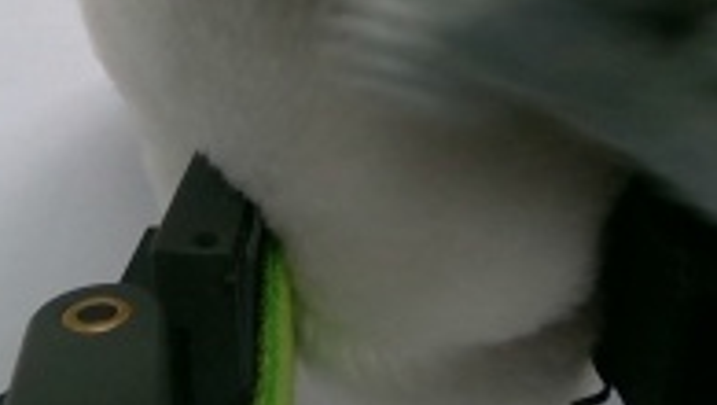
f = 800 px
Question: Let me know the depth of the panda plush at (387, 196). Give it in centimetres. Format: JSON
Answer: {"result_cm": 7.9}

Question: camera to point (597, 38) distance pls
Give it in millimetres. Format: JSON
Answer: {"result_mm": 63}

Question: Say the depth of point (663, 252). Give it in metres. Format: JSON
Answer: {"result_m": 0.077}

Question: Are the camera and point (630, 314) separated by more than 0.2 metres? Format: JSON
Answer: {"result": false}

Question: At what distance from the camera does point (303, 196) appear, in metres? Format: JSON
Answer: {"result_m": 0.083}

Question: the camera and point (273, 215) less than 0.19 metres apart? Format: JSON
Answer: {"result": true}

